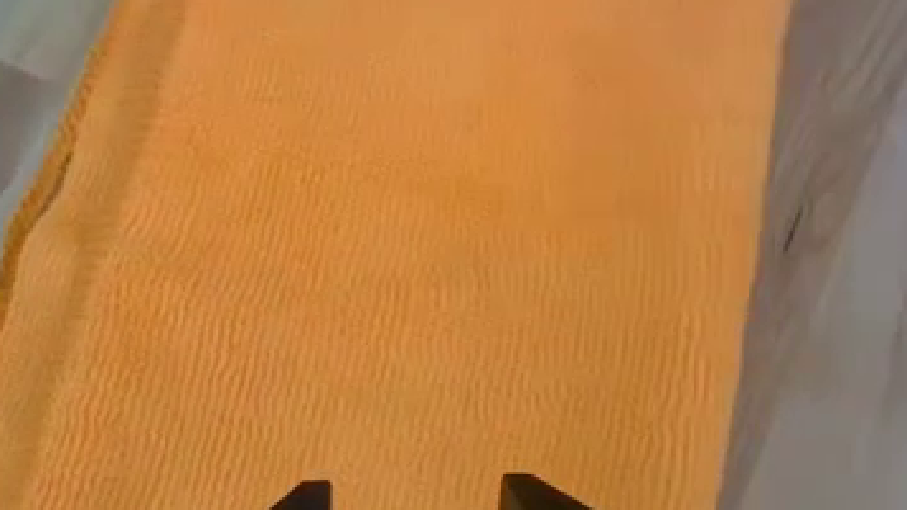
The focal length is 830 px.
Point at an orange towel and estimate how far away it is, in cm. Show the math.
Location: (374, 270)
Endpoints: (28, 197), (726, 414)
Size in the image = sqrt((726 - 28)^2 + (414 - 197)^2) = 731 px
True size ≈ 16.2 cm
Depth = focal length * true size / size in the image = 830 * 16.2 / 731 = 18.4 cm
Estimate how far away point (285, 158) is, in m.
0.192
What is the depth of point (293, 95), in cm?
19.6
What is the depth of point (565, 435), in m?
0.172
